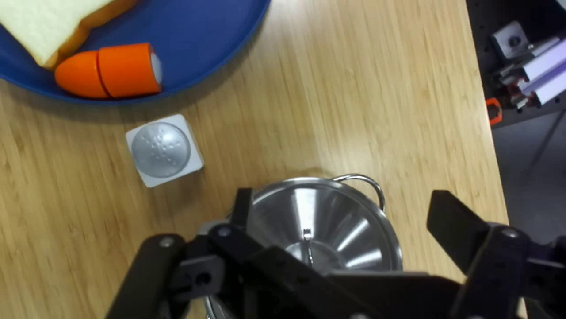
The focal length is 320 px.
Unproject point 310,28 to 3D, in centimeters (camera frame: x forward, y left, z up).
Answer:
(25.5, -2.1, 10.4)

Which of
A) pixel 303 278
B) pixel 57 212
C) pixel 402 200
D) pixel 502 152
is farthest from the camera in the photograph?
pixel 502 152

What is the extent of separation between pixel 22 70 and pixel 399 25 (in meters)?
0.282

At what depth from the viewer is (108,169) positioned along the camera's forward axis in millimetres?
239

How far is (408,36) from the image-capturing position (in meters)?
0.266

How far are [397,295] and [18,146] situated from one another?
0.870 ft

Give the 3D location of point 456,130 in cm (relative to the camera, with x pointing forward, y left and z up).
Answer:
(27.5, -14.7, 2.6)

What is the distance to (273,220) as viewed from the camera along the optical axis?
208mm

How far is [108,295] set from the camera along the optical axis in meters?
0.243

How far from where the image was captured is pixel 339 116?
0.857 ft

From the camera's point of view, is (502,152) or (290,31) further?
(502,152)

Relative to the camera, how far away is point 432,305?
84mm

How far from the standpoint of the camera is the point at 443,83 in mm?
272

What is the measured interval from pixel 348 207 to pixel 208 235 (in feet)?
0.390

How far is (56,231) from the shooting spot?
0.236 metres

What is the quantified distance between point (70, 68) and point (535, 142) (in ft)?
1.559

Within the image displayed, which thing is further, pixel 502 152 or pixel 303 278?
pixel 502 152

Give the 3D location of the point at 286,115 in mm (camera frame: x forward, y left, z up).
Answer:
(255, -3, 36)

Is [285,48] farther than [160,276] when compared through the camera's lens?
Yes

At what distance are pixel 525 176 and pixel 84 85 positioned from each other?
46.5 cm

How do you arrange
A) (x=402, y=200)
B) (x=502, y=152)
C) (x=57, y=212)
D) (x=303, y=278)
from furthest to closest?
(x=502, y=152) > (x=402, y=200) > (x=57, y=212) > (x=303, y=278)

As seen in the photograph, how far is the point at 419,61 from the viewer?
0.880ft

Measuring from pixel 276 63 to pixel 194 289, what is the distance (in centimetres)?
18.6
